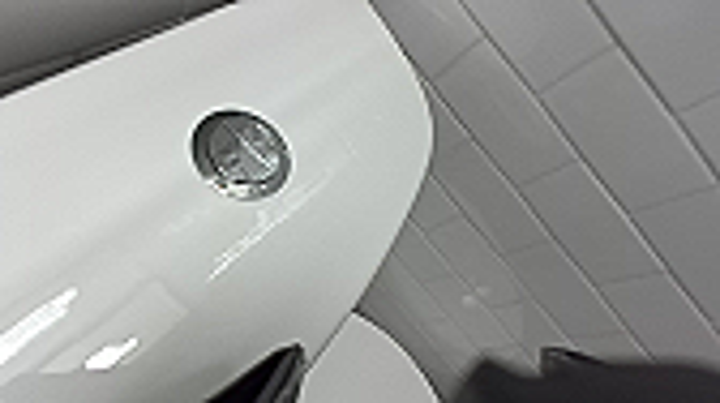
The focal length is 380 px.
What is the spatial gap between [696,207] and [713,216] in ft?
0.050

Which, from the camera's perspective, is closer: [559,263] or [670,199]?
[670,199]

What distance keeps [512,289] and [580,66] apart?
0.296 meters

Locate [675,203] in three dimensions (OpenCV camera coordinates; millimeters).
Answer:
(303, -8, 361)

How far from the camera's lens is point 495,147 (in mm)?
424

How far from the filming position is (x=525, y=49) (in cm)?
34.1

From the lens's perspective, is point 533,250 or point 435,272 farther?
point 435,272

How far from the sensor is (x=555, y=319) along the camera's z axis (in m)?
0.511

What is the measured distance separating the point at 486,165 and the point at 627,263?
185 millimetres

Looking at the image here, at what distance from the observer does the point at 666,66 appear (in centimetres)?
31.6

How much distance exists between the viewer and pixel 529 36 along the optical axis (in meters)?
0.332

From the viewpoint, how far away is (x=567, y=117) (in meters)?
0.373

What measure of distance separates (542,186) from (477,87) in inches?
5.23

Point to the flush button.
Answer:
(242, 152)

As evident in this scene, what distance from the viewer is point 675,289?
403 millimetres

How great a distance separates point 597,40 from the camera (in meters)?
0.325

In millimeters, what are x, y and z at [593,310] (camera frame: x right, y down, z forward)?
(294, 122, 472)

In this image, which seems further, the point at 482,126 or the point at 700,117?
the point at 482,126
